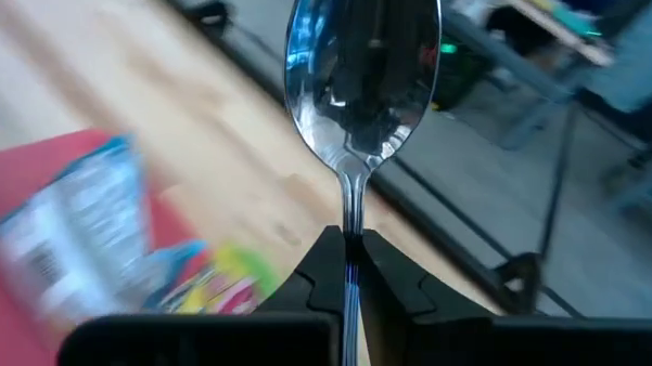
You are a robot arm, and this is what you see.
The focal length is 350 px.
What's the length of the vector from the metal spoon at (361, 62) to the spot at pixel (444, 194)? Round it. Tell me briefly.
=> Around 2.14 m, point to point.
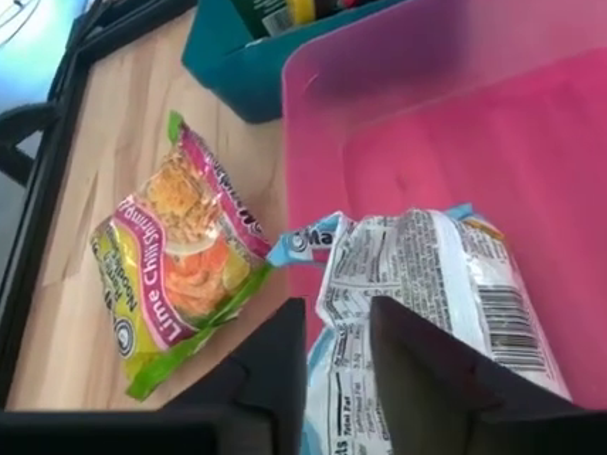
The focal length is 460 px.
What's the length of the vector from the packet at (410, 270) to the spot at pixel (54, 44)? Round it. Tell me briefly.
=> Around 3.70 m, point to point.
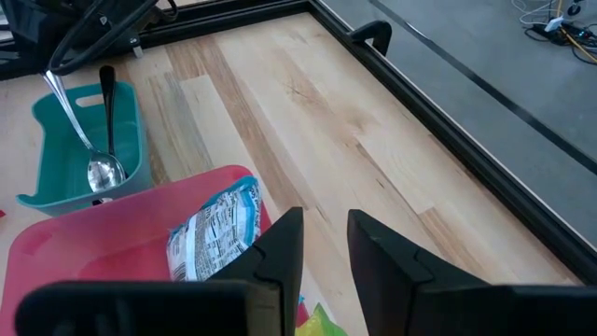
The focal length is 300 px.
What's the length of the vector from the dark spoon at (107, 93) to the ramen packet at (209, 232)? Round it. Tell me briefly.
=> Around 0.23 m, point to point.
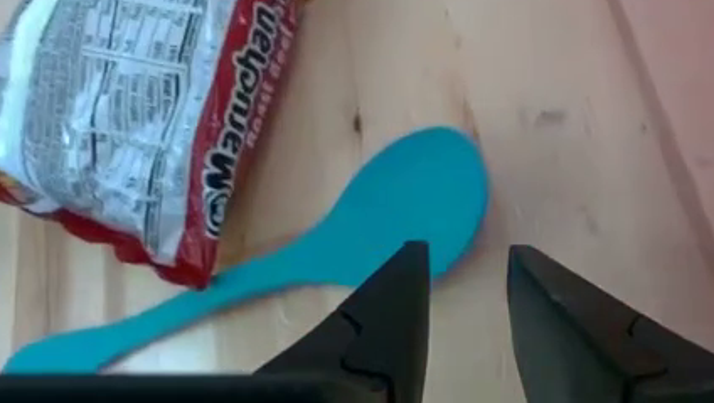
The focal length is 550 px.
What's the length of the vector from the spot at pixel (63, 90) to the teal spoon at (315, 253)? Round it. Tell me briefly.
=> Around 0.08 m, point to point.
